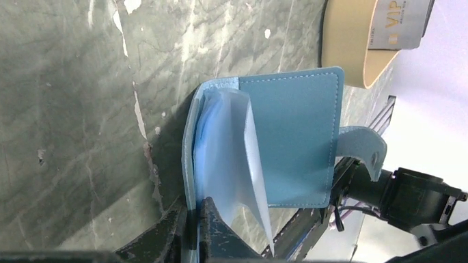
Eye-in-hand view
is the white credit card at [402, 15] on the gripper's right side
Yes
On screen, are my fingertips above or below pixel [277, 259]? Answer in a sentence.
In the photo, the fingertips are above pixel [277, 259].
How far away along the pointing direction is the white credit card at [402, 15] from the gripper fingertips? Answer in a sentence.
Measured along the approach axis, the fingertips are short of the white credit card at [402, 15] by 10.1 inches.
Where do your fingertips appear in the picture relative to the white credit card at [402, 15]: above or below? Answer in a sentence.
The fingertips appear below the white credit card at [402, 15] in the picture.
